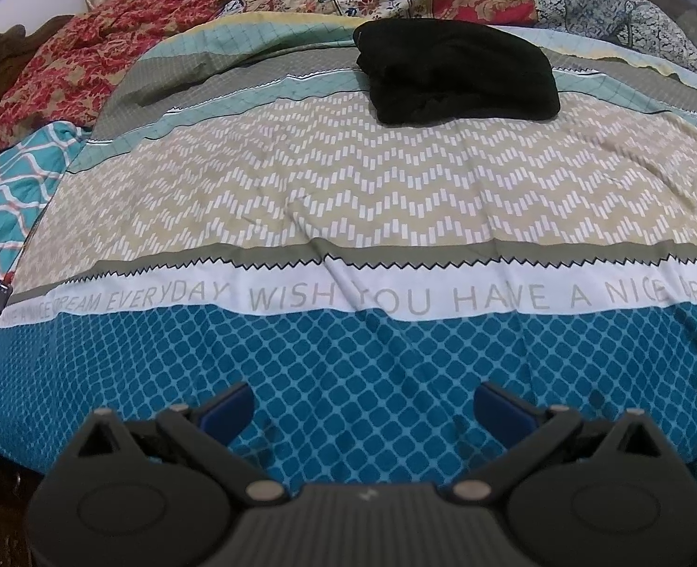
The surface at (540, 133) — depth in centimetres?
roughly 28.9 centimetres
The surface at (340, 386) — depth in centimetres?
roughly 18.1 centimetres
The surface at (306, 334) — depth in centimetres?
roughly 20.7 centimetres
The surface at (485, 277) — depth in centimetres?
roughly 20.6 centimetres
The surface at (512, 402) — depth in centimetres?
roughly 10.4 centimetres
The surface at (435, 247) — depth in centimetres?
roughly 23.1 centimetres
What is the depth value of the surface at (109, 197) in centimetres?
roughly 36.9 centimetres
